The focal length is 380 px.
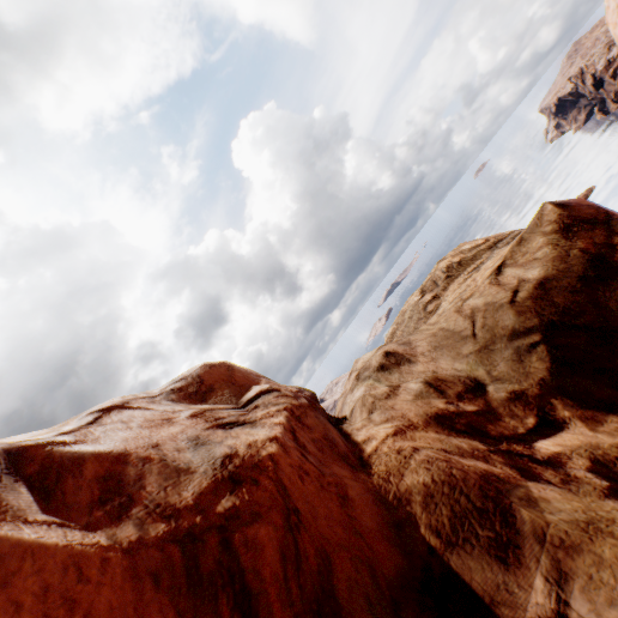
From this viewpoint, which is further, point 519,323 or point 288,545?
point 519,323

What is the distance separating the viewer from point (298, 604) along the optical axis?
3.41m

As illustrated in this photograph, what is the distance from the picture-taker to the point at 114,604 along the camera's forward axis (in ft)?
9.36

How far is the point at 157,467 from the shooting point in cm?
441

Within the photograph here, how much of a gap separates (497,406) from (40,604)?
252 inches

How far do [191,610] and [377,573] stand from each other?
1.91 metres

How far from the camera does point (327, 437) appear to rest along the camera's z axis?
6.15m

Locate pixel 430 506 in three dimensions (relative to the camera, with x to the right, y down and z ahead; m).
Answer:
(1.34, 2.18, 4.56)

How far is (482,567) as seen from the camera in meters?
3.92

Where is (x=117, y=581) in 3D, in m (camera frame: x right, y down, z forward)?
(-1.45, 2.04, 2.98)

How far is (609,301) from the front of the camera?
647 centimetres

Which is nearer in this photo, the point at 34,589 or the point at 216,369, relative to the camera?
the point at 34,589

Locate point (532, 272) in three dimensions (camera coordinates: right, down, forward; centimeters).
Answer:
(433, -75, 768)

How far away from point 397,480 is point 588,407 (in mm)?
3250

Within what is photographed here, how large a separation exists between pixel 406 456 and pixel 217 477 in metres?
2.51

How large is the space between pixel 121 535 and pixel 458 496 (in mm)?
3409

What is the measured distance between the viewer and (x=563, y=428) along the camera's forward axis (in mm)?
5851

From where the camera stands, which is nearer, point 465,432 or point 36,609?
point 36,609

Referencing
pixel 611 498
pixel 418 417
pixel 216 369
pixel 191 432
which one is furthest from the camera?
pixel 216 369

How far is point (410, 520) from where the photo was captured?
4.60m

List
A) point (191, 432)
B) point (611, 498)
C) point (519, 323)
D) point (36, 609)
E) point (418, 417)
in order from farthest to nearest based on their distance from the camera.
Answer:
point (519, 323) > point (418, 417) > point (191, 432) > point (611, 498) > point (36, 609)

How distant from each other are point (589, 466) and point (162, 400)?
6.79 m

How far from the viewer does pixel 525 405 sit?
21.2 ft
